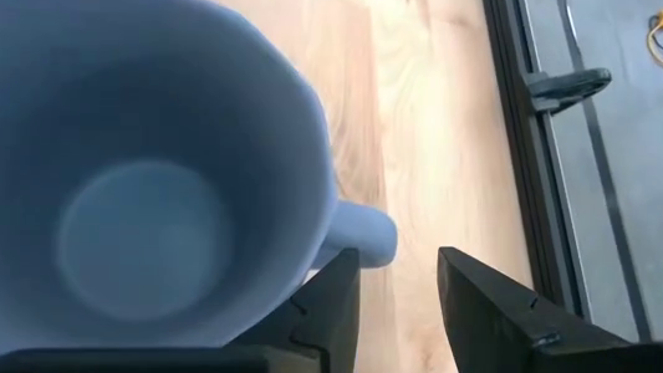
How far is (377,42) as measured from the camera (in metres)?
0.247

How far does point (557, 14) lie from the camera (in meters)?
1.784

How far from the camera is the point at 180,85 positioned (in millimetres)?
123

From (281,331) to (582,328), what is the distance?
0.047 meters

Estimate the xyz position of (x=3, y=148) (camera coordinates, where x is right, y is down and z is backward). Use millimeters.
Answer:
(-89, -10, -116)

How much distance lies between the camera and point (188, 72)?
0.118 m

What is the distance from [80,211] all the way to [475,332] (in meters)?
0.147

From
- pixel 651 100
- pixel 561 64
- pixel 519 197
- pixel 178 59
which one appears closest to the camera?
pixel 178 59

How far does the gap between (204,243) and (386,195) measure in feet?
0.317

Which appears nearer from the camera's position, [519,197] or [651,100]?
[519,197]

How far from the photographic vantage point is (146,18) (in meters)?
0.103

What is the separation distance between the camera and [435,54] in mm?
261

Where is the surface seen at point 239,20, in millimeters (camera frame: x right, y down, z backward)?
(-23, -42, -104)

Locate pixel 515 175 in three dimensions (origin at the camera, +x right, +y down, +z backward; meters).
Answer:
(0.118, -0.007, -0.252)

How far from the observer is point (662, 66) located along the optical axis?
6.500 feet

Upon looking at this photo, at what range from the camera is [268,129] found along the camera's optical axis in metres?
0.116

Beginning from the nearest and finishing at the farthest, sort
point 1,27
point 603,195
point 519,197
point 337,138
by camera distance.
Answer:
point 1,27 → point 337,138 → point 519,197 → point 603,195

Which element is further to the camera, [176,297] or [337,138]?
[337,138]

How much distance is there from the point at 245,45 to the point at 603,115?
6.607ft

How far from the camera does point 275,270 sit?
0.104m

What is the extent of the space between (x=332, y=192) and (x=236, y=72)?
0.043 m

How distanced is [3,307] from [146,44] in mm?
82
